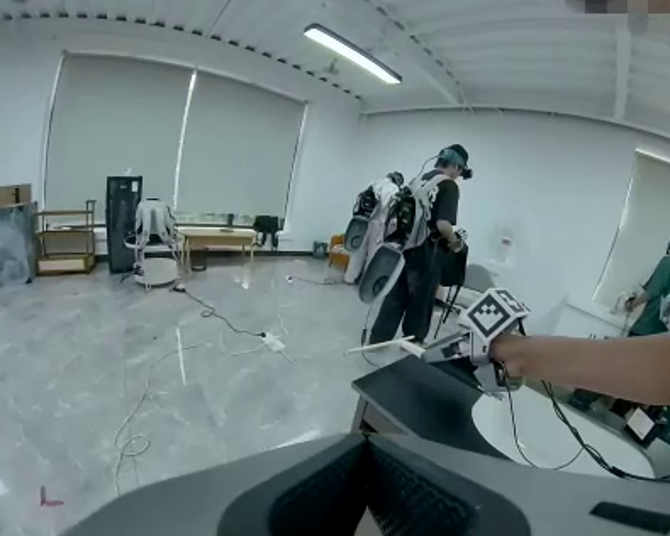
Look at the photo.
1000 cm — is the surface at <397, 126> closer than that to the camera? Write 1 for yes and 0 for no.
1
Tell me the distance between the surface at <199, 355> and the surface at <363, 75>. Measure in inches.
approx 170.4 in
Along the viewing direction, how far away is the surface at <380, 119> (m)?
Its depth is about 4.470 m.
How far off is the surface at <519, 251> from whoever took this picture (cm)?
Depth: 273.4 cm.
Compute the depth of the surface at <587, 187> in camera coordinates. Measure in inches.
The camera is 82.7 in from the surface at <587, 187>.
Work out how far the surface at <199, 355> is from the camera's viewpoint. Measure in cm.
164.3 cm.
